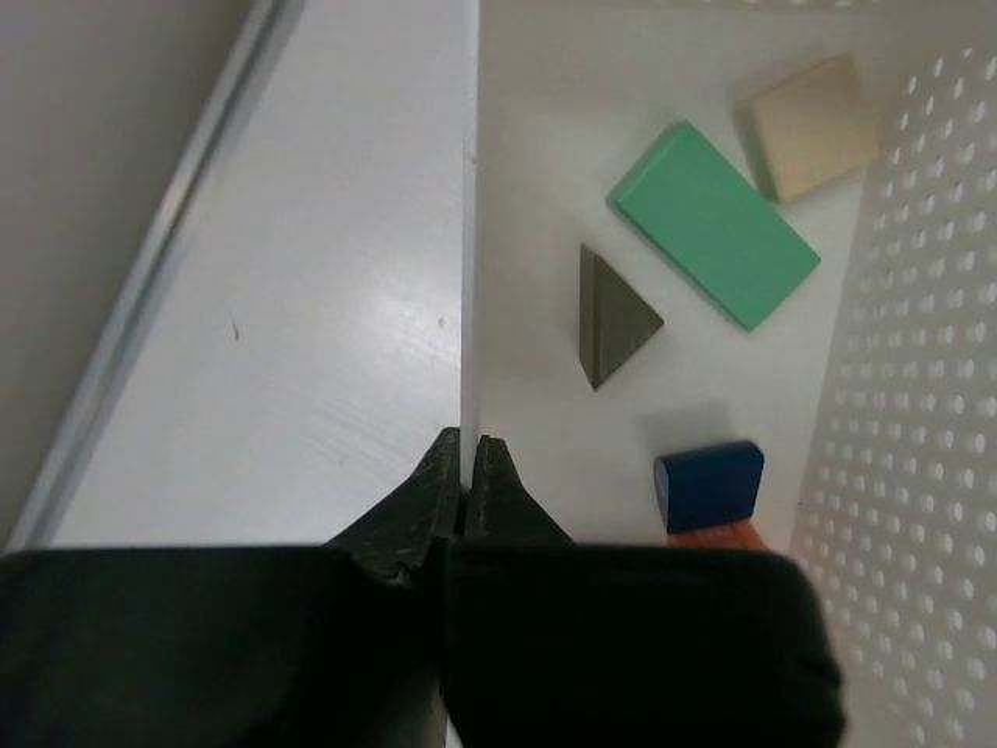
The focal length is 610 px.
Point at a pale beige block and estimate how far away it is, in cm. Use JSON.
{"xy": [815, 125], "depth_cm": 20.8}
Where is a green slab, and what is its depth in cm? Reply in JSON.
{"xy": [732, 256], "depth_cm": 21.9}
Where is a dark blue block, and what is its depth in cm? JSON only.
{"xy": [708, 486], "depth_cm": 23.4}
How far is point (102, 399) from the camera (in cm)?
35.6
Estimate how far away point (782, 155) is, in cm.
21.0
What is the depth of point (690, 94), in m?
0.211
